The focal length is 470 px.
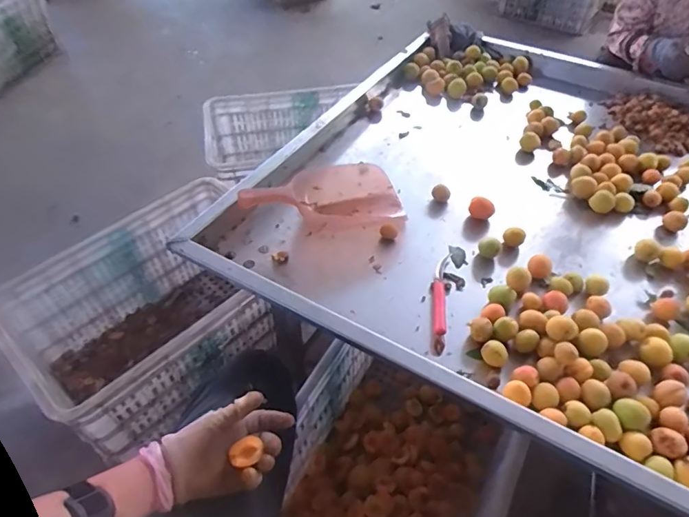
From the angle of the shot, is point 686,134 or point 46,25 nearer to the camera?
point 686,134

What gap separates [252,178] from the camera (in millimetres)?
877

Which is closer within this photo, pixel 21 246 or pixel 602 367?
pixel 602 367

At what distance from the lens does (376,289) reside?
0.771 metres

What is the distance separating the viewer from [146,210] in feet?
3.598

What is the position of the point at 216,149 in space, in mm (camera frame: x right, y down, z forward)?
(-384, -328, 1426)

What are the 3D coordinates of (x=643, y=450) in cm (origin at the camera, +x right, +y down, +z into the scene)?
(36.6, 23.4, 55.8)

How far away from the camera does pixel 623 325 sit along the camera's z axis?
683mm

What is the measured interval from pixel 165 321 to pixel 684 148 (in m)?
1.288

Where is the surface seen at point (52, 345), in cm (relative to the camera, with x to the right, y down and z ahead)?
(-65.5, 19.4, 108.3)

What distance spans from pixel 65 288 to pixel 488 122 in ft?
3.423

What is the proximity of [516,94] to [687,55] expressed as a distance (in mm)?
375

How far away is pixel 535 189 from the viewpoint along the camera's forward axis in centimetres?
95.3

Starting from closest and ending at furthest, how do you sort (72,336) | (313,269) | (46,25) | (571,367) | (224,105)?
1. (571,367)
2. (313,269)
3. (72,336)
4. (224,105)
5. (46,25)

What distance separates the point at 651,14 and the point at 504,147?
62.5 centimetres

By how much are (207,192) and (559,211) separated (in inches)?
32.04

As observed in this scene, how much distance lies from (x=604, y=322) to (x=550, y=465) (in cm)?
44.1

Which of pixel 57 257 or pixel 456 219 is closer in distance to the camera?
pixel 456 219

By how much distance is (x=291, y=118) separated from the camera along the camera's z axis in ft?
5.034

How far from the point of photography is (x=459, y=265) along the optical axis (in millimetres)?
799

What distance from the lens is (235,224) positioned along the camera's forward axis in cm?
85.6

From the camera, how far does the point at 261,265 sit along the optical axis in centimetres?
79.5

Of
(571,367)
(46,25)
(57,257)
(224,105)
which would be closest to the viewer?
(571,367)
